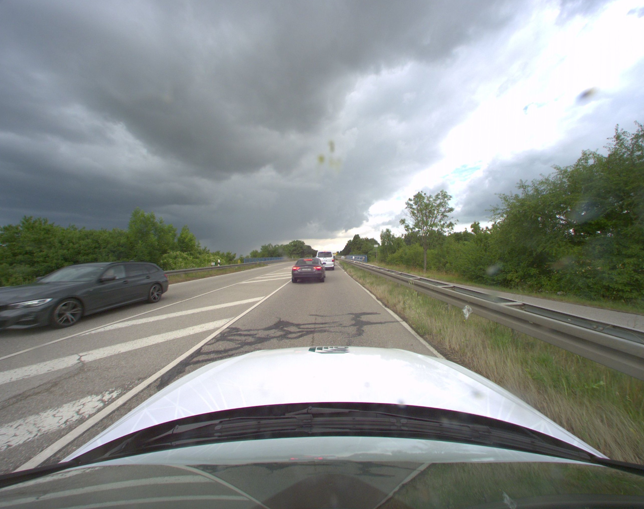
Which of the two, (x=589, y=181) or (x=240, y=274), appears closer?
(x=589, y=181)

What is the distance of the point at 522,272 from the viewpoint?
9856 millimetres

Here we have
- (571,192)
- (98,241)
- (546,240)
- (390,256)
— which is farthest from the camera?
(390,256)

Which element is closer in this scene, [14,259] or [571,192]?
[571,192]

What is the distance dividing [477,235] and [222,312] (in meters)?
12.3

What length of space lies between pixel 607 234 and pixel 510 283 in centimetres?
398

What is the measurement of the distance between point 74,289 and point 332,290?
787 cm

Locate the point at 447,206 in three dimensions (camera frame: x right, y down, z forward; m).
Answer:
(9.12, -3.39, 17.53)

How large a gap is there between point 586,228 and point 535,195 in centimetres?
176

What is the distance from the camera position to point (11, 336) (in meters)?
5.08

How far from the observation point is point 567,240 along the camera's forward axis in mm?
8609

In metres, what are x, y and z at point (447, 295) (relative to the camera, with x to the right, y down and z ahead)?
(2.65, 0.86, 5.10)

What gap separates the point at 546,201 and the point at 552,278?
2808 millimetres

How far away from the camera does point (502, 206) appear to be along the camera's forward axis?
31.3 feet

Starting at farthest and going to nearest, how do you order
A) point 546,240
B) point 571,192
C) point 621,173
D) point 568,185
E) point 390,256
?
point 390,256, point 546,240, point 568,185, point 571,192, point 621,173

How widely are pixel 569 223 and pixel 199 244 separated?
3146 cm

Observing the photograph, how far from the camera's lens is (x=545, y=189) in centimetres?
830

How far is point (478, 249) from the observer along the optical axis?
39.1 feet

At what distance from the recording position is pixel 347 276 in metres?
16.9

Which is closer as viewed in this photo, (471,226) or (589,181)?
(589,181)

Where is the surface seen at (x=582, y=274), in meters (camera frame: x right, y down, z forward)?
(8.30, 0.63, 7.66)

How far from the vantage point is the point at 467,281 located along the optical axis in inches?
452

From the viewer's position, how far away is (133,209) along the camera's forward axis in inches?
710
